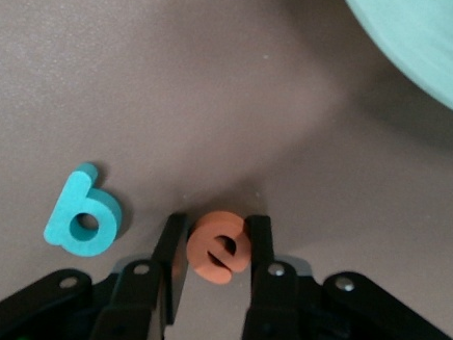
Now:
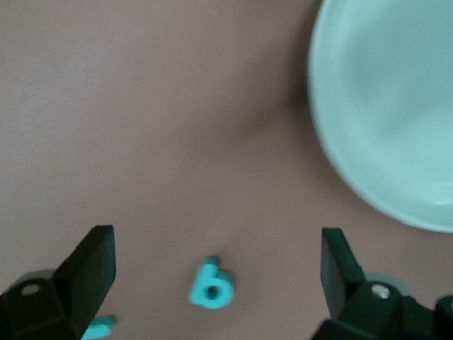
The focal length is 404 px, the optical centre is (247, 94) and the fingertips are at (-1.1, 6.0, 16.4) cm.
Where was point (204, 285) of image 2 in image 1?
[70, 211]
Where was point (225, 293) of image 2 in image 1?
[104, 230]
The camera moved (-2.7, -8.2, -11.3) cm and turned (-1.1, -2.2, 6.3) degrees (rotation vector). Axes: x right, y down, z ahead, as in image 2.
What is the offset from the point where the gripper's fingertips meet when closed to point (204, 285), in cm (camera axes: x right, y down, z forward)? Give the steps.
Same point in image 1: (70, 211)
Lens distortion: small
With the camera's turn undone = (70, 211) rotated by (1.1, 2.2, -6.3) degrees = (102, 218)
Shift in x = 102 - 204 = -102 px
Pixels from centre = 102 - 247 = -145 px
Depth = (focal length · move right - pixels from centre · move ahead) / shift = (404 · (-2.7) - (-145) · (-11.3)) / (-102) = (-1090.8 - 1638.5) / (-102) = -2729.3 / (-102) = 26.8 cm
Right of the camera = (x - centre x) · depth / focal length = (204 - 247) · 26.8 / 404 = -2.9 cm
Down from the camera = (y - centre y) · depth / focal length = (285 - 94) · 26.8 / 404 = 12.7 cm
Offset = (right, down, depth) - fingertips = (-2.9, 12.7, 26.8) - (-1.1, 6.0, 16.4) = (-1.8, 6.7, 10.4) cm
Between the fingers? no
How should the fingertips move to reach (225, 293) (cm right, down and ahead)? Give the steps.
Same point in image 1: (104, 230)
Lens distortion: small
With the camera's turn undone = (104, 230) rotated by (1.1, 2.2, -6.3) degrees = (137, 234)
Shift in x = 137 - 225 = -88 px
Pixels from centre = 137 - 247 = -110 px
Depth = (focal length · move right - pixels from centre · move ahead) / shift = (404 · (-2.7) - (-110) · (-11.3)) / (-88) = (-1090.8 - 1243) / (-88) = -2333.8 / (-88) = 26.5 cm
Right of the camera ≈ -1.4 cm
Down from the camera ≈ 13.2 cm
Offset = (right, down, depth) - fingertips = (-1.4, 13.2, 26.5) - (-1.1, 6.0, 16.4) = (-0.3, 7.2, 10.1) cm
Between the fingers? no
